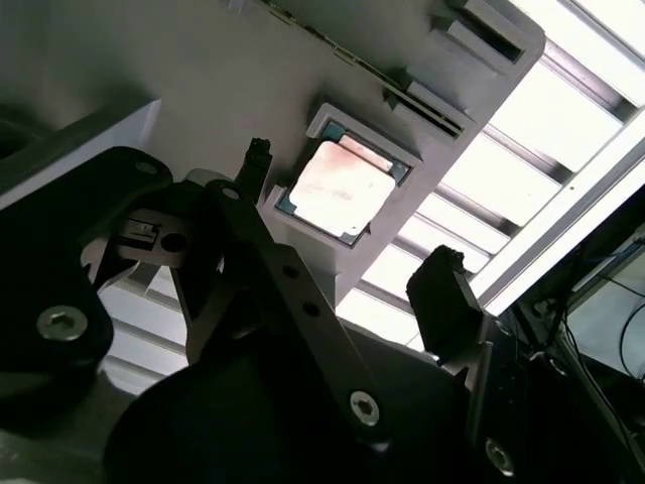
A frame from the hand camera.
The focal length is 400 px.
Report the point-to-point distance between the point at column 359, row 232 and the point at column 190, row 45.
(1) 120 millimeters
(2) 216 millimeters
(1)
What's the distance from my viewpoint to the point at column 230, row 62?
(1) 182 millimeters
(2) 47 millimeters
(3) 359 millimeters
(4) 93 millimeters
(1)
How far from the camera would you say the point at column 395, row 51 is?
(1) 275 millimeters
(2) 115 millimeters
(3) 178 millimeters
(3)
